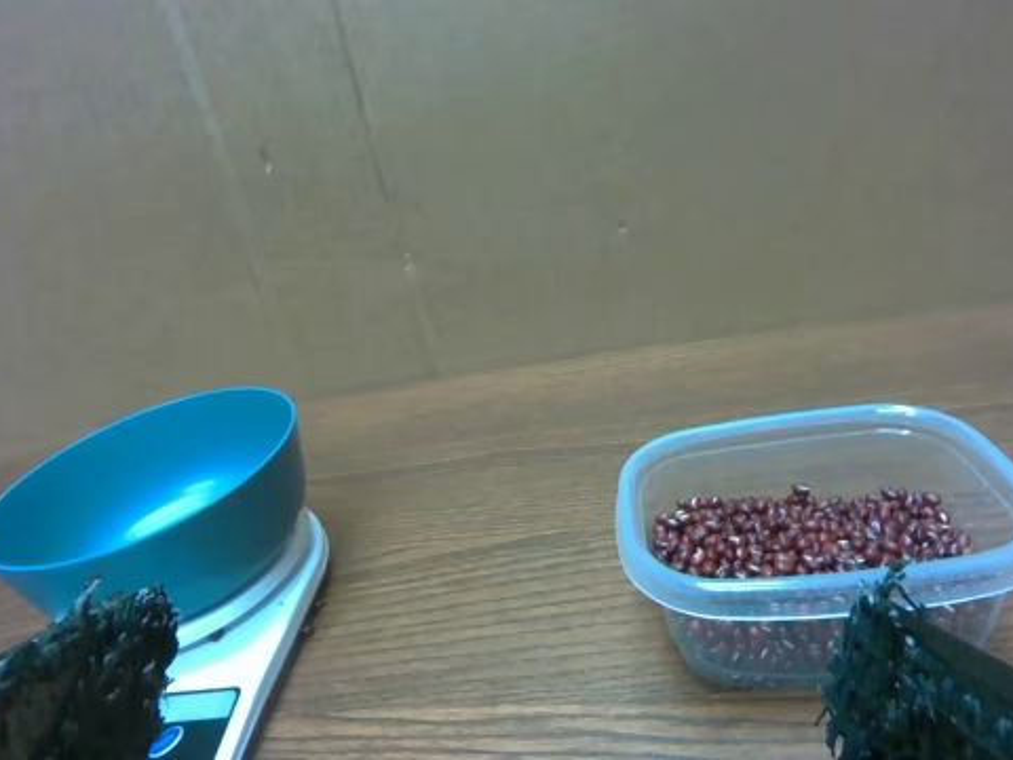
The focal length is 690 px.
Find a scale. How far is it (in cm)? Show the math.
Pixel: (243, 640)
Edge pixels: (196, 617), (288, 664)
Apparent span = √((288 − 196)² + (664 − 617)²) = 103 px
Physical span ≈ 5.3 cm
Depth = focal length × physical span / apparent span = 690 × 5.3 / 103 = 35.5 cm
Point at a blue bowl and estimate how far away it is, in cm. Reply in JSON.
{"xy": [163, 503], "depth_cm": 44.2}
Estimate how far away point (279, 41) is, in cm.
53.9
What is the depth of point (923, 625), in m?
0.08
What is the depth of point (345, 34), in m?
0.53
